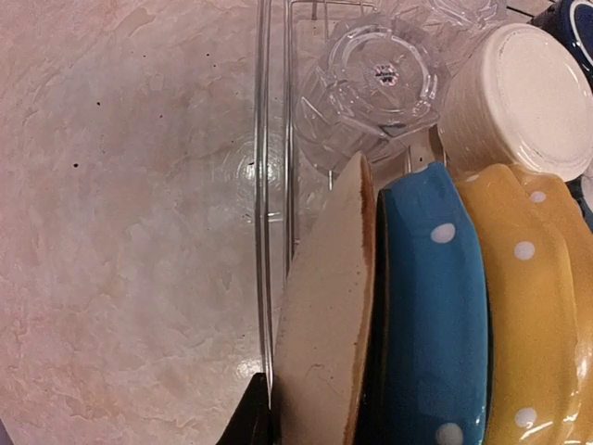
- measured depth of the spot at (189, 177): 9.9 inches
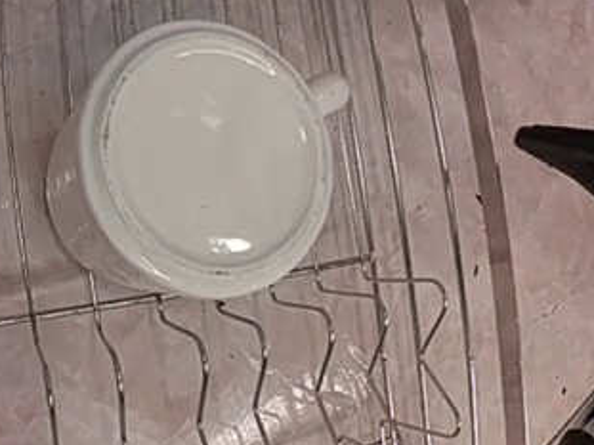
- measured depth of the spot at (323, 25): 16.1 inches
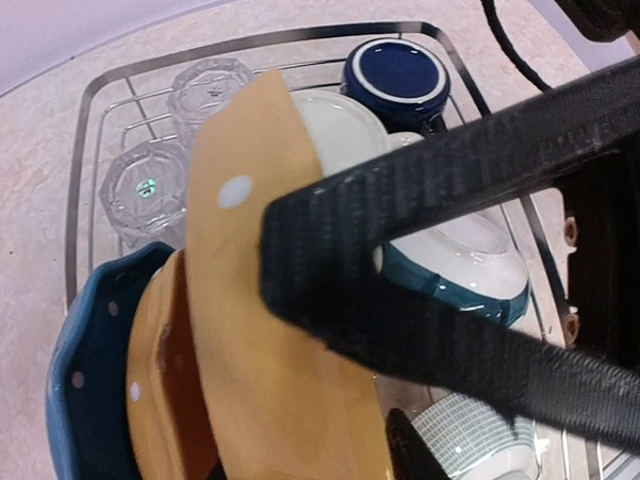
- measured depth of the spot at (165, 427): 3.8 inches
